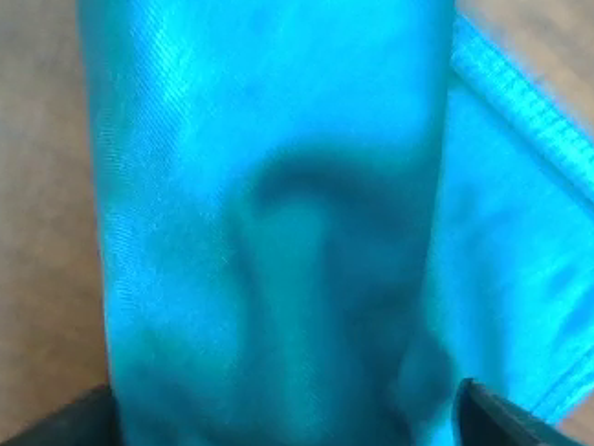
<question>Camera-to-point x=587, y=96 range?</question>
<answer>5.8 inches</answer>
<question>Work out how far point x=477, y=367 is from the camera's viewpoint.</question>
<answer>6.2 inches</answer>
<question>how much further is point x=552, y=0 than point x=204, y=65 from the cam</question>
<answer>1.3 inches</answer>
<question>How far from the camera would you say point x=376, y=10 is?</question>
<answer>4.3 inches</answer>
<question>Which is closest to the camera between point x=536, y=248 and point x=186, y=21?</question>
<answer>point x=186, y=21</answer>
